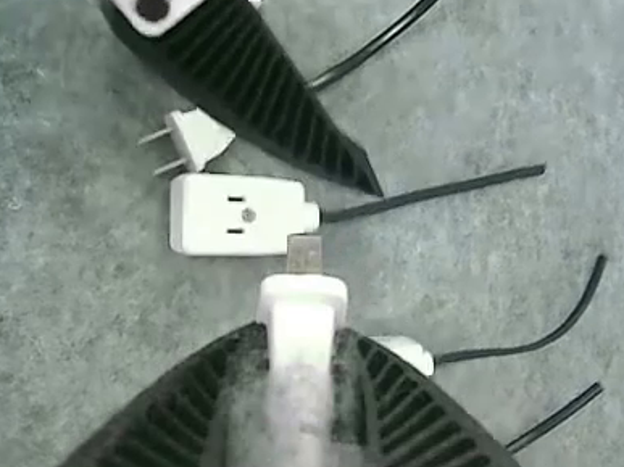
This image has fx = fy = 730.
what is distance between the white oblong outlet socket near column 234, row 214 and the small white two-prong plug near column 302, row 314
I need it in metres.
approx 0.155 metres

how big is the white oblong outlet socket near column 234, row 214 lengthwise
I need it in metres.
Maybe 0.058 metres.

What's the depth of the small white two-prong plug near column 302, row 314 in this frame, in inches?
It's 4.9 inches away.

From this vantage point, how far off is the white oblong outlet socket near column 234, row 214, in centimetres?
It's about 27.3 centimetres away.

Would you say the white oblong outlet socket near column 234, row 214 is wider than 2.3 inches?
no

